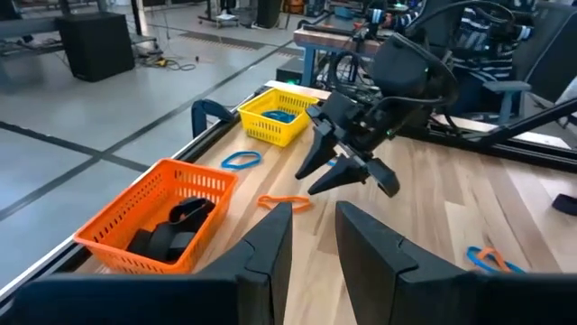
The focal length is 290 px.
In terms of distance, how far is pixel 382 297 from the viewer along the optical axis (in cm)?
6.6

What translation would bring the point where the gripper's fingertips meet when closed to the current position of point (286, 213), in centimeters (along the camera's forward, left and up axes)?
(-1.7, 1.1, 0.4)

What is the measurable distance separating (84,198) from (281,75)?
147.7cm

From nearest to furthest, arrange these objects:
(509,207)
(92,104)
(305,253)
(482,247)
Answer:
(305,253) → (482,247) → (509,207) → (92,104)

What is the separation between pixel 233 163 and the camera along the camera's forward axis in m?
0.501

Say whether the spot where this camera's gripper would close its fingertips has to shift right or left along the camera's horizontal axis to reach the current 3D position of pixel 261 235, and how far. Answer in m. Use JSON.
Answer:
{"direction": "left", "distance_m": 0.018}

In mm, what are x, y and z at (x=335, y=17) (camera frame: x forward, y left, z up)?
(2092, -327, 1059)

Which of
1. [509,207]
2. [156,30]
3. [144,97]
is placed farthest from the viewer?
[156,30]

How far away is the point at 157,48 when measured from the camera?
3981 mm

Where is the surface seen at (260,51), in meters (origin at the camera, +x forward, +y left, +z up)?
(4.532, 0.470, 1.769)

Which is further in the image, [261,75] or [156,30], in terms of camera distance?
[156,30]

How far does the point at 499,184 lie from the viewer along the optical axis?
0.519 meters

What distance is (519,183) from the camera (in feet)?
1.721

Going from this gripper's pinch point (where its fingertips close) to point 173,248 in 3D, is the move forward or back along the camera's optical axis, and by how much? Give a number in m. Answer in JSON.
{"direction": "forward", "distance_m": 0.194}

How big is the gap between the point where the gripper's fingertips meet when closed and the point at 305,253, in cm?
26.3

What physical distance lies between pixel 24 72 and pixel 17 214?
240.8 centimetres

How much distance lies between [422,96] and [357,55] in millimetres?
1346

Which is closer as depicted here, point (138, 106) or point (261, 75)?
point (138, 106)

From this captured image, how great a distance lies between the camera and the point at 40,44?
117.77 inches

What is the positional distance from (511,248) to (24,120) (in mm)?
3053

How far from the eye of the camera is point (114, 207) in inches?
12.56

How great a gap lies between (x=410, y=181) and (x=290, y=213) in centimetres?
45.9

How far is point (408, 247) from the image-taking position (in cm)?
6.9

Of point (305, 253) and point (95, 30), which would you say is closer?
point (305, 253)

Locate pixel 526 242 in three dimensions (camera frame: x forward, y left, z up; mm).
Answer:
(404, -330, -108)

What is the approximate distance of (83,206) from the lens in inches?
61.67

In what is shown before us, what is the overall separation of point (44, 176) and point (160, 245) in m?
1.961
